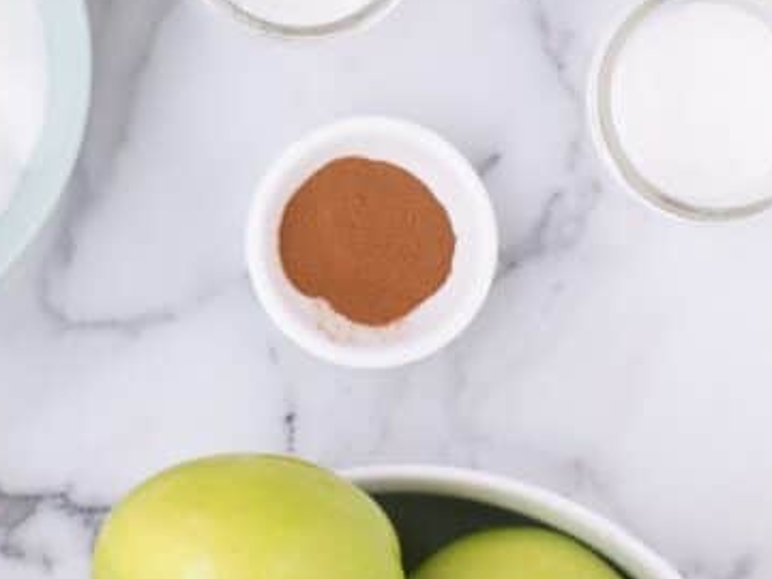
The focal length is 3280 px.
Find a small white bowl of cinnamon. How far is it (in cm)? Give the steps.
Location: (372, 241)
Endpoints: (357, 116), (387, 367)
Size in pixels = √((387 - 357)² + (367 - 116)²) = 253 px
True size ≈ 7.0 cm
Distance from the camera = focal length · true size / size in pixels = 3280 · 7.0 / 253 = 90.8 cm
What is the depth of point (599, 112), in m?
0.912
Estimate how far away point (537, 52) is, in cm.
92.7
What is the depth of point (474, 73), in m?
0.928
